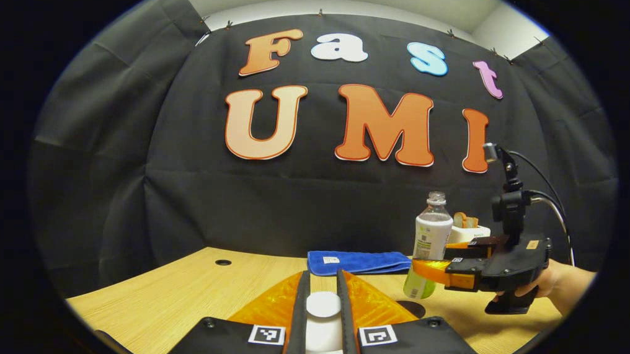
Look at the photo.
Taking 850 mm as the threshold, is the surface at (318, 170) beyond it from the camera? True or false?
false
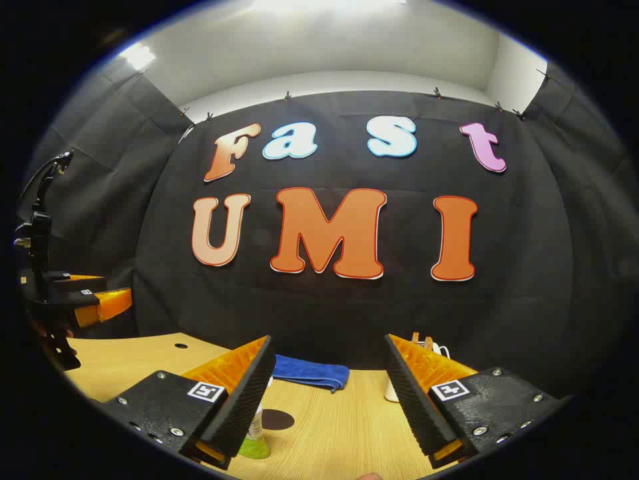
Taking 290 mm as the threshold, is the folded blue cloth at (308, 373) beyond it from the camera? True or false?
true
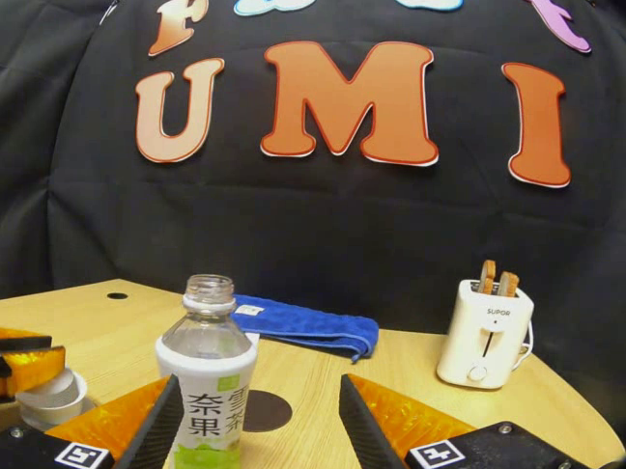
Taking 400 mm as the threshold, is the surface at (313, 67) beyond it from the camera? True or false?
true
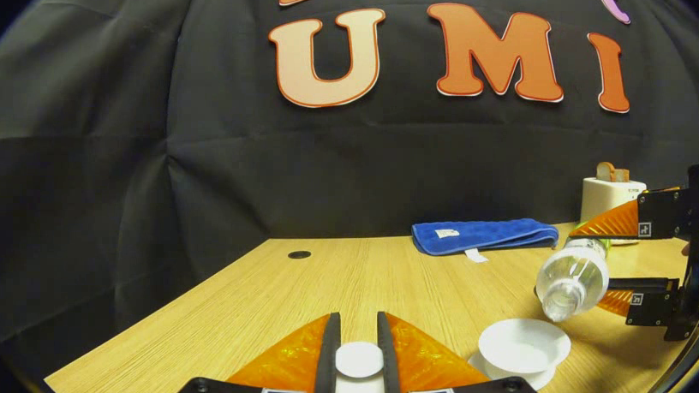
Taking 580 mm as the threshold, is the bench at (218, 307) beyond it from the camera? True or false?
false
